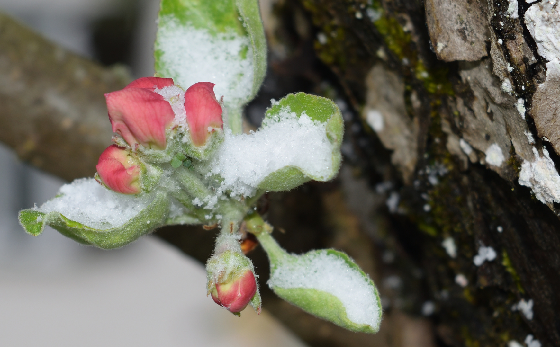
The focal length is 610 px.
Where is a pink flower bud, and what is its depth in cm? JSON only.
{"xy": [141, 112], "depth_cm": 9.5}
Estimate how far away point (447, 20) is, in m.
0.111
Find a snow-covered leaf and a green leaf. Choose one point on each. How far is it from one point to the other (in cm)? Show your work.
Snow-covered leaf: at (98, 214), depth ≈ 10.7 cm
Green leaf: at (97, 235), depth ≈ 10.1 cm
Difference in the image plane ≈ 0.3 cm
Depth difference = 10.7 − 10.1 = 0.6 cm
Straight-line distance = √(difference in the image plane² + depth difference²) = √(0.3² + 0.6²) = 0.7 cm
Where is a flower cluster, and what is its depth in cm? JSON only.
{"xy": [151, 126], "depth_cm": 9.6}
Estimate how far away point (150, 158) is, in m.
0.100
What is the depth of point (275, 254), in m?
0.118
